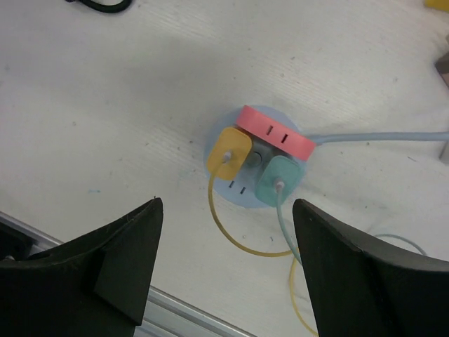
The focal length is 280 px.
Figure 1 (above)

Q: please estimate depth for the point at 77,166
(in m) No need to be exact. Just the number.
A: 0.32
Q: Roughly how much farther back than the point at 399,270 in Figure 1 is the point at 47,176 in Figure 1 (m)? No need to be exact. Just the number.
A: 0.27
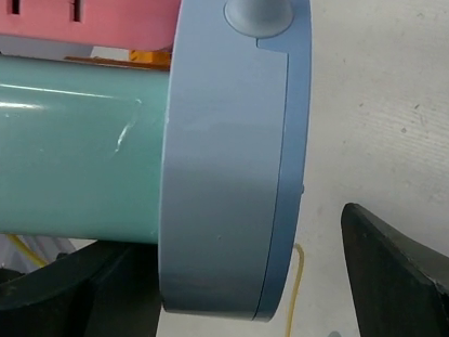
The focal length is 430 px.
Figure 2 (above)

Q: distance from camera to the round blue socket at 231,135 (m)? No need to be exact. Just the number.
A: 0.08
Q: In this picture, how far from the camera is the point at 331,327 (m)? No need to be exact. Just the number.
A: 0.30
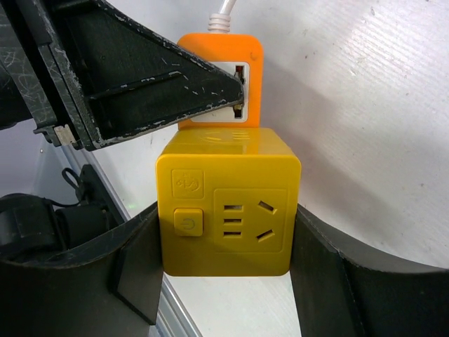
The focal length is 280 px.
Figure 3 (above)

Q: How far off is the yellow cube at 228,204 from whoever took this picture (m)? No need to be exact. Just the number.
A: 0.11
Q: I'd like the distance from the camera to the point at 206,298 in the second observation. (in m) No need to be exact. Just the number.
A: 0.10
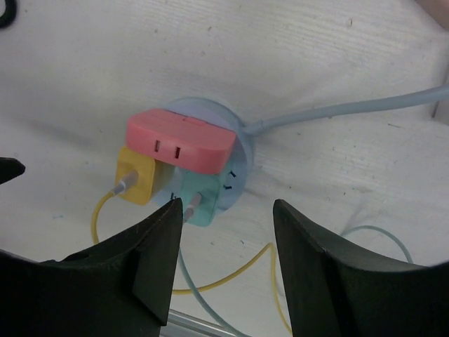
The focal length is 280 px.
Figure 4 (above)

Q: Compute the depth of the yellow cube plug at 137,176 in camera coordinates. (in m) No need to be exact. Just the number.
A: 0.19
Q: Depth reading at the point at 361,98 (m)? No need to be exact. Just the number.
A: 0.21
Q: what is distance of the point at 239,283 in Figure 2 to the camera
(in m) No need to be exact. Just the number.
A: 0.09
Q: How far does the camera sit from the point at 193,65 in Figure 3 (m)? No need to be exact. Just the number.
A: 0.14
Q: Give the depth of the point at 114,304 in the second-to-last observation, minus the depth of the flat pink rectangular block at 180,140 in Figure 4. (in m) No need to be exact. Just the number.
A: -0.08
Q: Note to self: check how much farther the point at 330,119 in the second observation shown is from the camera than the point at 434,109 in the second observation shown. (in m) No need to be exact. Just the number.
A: 0.06
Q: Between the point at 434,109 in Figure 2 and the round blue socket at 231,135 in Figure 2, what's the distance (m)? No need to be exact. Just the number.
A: 0.24
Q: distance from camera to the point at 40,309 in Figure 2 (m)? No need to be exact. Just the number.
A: 0.07
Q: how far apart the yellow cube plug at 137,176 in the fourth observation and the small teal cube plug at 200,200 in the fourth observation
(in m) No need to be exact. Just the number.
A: 0.05
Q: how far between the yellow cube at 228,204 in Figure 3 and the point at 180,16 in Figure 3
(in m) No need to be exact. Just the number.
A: 0.26
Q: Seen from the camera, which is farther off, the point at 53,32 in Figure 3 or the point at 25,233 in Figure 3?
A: point at 25,233 in Figure 3
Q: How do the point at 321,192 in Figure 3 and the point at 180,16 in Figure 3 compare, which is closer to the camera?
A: point at 321,192 in Figure 3
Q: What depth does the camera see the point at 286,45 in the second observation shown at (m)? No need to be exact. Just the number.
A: 0.09
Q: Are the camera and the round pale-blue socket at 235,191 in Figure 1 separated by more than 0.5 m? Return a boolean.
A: False
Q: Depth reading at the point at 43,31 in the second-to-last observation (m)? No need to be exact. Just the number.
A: 0.11
